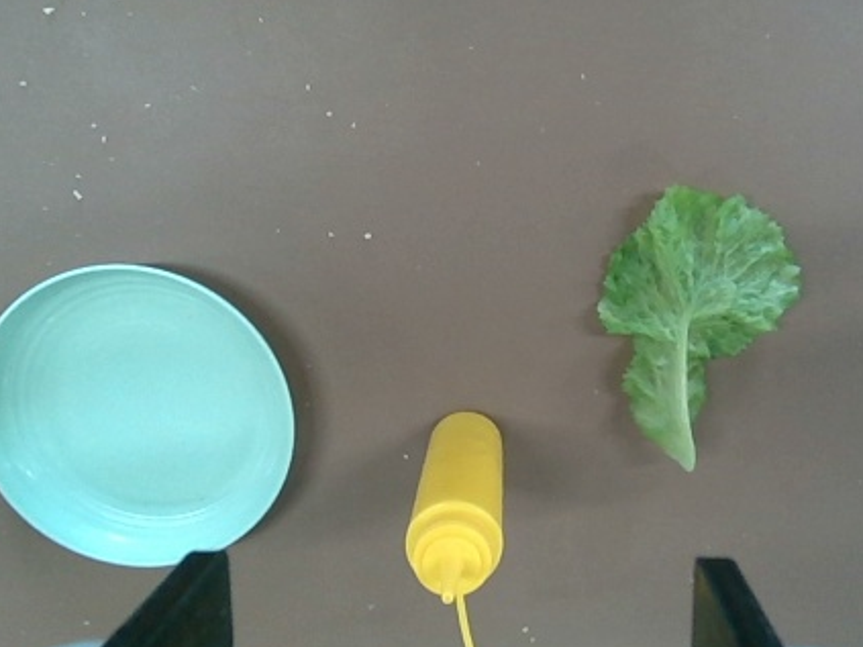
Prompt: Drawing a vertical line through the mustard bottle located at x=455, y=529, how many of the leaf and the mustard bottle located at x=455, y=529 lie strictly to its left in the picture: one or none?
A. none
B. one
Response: A.

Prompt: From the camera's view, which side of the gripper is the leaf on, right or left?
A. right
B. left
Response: A.

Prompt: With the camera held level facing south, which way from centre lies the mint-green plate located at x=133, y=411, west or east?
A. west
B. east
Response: B.

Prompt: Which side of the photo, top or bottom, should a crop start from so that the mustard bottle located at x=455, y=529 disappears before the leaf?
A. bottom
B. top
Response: A.

